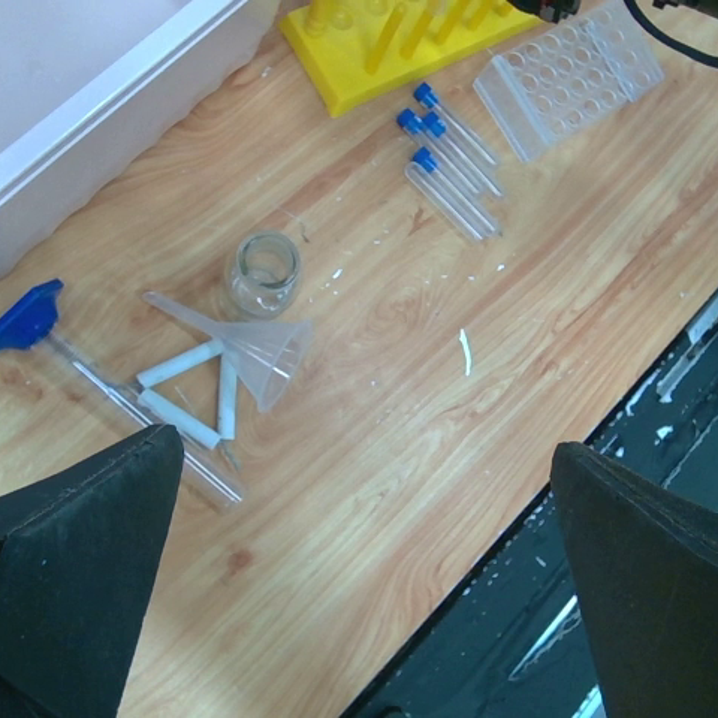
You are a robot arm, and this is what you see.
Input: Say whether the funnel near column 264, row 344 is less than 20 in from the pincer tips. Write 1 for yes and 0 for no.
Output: 1
